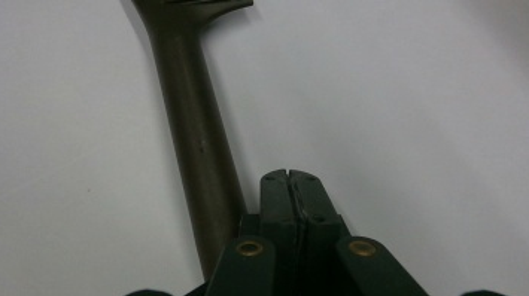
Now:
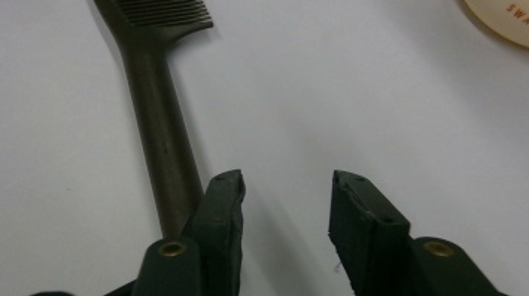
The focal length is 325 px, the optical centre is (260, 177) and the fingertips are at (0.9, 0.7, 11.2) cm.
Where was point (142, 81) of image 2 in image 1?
[173, 67]
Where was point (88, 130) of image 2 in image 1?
[112, 123]
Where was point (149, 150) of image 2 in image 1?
[182, 149]
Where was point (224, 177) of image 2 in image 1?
[273, 177]
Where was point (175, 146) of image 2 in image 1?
[212, 144]
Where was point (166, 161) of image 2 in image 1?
[201, 161]
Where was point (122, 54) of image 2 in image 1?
[151, 36]
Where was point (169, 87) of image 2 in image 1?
[203, 74]
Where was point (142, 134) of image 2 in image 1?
[173, 129]
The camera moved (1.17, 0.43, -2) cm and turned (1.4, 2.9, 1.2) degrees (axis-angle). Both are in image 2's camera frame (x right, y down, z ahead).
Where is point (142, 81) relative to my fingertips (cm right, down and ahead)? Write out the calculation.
Match in image 1: (173, 67)
Lens distortion: small
With the camera's turn undone = (173, 67) rotated by (-1.4, -2.9, -1.2) degrees = (154, 76)
Parallax in x = 154 - 142 = 12 px
Pixels from centre = 154 - 260 = -106 px
Depth = (focal length * move right - pixels from centre * move ahead) / parallax = (325 * 1.17 - (-106) * (-2)) / 12 = (380.25 - 212) / 12 = 168.25 / 12 = 14.0 cm
Right of the camera = (x - centre x) * depth / focal length = (142 - 260) * 14.0 / 325 = -5.1 cm
Down from the camera = (y - centre y) * depth / focal length = (81 - 177) * 14.0 / 325 = -4.1 cm
From the fingertips = (right, down, depth) - fingertips = (-5.1, -4.1, 14.0) - (0.9, 0.7, 11.2) = (-6.0, -4.8, 2.8) cm
Is that point where the fingertips would close? no
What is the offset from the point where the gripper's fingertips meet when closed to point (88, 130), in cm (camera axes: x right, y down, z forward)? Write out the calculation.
Match in image 1: (112, 123)
Lens distortion: small
With the camera's turn undone = (112, 123) rotated by (-1.4, -2.9, -1.2) degrees = (91, 133)
Parallax in x = 91 - 88 = 3 px, too small to triangulate
Estimated depth ~ 14.4 cm
Right of the camera = (x - centre x) * depth / focal length = (88 - 260) * 14.4 / 325 = -7.6 cm
Down from the camera = (y - centre y) * depth / focal length = (130 - 177) * 14.4 / 325 = -2.1 cm
From the fingertips = (right, down, depth) - fingertips = (-7.6, -2.1, 14.4) - (0.9, 0.7, 11.2) = (-8.5, -2.8, 3.2) cm
Is that point where the fingertips would close? no
